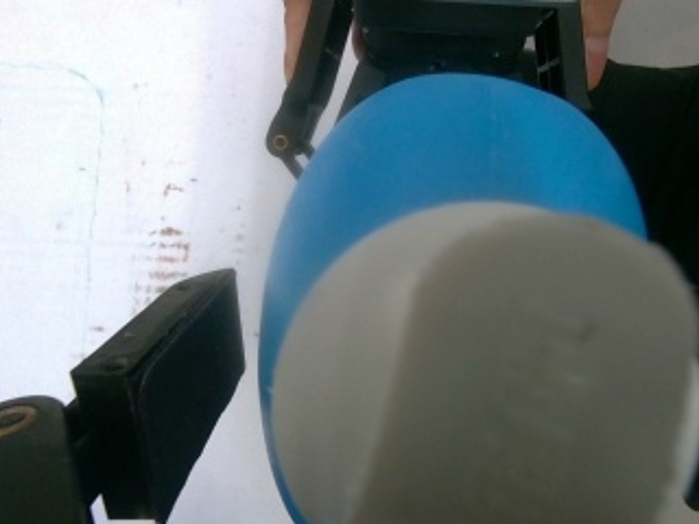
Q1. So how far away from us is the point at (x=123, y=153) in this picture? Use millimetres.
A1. 382

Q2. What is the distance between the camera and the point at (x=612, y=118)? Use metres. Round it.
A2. 0.44

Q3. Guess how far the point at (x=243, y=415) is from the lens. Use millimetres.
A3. 377

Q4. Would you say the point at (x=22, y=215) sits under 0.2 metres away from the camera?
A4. no

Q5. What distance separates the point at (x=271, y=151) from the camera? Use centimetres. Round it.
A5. 15

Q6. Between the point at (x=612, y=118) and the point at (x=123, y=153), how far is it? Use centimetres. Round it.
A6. 44

